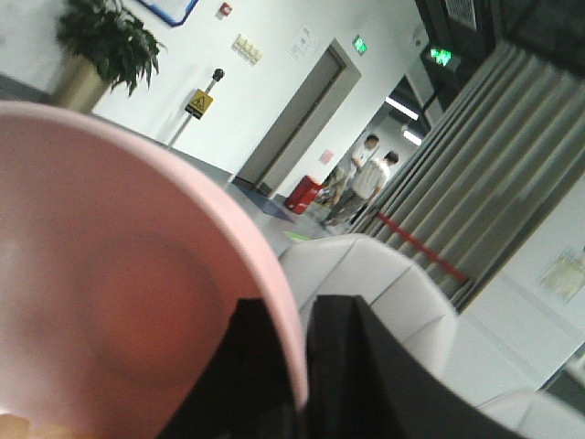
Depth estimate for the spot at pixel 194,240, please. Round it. ~14 centimeters
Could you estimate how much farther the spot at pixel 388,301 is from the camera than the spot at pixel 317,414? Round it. ~99 centimeters
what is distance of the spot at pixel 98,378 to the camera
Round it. ~15 centimeters
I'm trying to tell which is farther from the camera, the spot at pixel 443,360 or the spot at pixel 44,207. the spot at pixel 443,360
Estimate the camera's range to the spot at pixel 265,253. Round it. ~10 centimeters
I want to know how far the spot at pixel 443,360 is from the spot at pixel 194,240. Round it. ~92 centimeters
